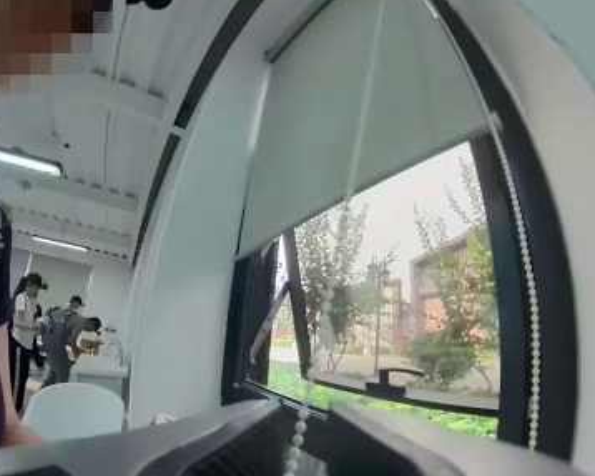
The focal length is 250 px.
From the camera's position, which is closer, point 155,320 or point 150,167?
point 155,320

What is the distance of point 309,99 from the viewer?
0.686m

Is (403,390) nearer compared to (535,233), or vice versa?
(535,233)

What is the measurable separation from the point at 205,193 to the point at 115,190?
9.914ft

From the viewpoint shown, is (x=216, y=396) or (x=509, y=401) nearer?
(x=509, y=401)

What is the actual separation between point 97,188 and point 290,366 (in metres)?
3.484

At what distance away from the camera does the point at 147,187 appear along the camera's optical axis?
258.3cm

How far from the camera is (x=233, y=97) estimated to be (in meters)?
0.948

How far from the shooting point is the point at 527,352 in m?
0.188

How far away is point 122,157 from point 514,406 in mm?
3179

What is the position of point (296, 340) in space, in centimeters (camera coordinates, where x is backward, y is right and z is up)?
(-81.5, -0.5, -35.2)

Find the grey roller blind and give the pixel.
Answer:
[353, 99]

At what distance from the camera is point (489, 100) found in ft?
0.907

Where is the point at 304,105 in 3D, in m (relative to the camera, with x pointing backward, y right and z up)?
(-0.696, 0.019, 0.381)

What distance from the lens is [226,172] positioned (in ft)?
2.792

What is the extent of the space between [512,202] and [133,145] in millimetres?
2819

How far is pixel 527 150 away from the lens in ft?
0.725

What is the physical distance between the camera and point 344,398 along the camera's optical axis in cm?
60.9

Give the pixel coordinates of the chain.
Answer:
(295, 448)
